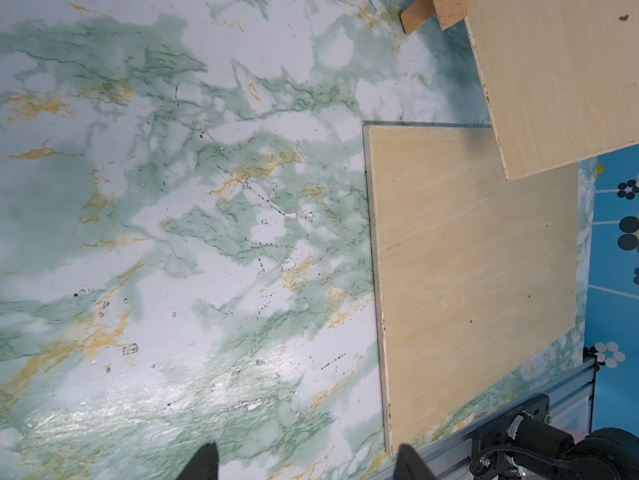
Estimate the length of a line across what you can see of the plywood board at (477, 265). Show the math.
Actual size ≈ 30.1 cm
Edges: (469, 128), (486, 388)
Apparent size = √((486 - 469)² + (388 - 128)²) = 261 px
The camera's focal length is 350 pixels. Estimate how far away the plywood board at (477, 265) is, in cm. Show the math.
Distance from the camera = focal length · actual size / apparent size = 350 · 30.1 / 261 = 40.4 cm
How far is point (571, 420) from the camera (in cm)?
62.3
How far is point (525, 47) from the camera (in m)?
0.279
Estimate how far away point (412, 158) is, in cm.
33.5
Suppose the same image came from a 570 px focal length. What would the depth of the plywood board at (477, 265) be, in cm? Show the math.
Distance from the camera = focal length · actual size / apparent size = 570 · 30.1 / 261 = 65.7 cm
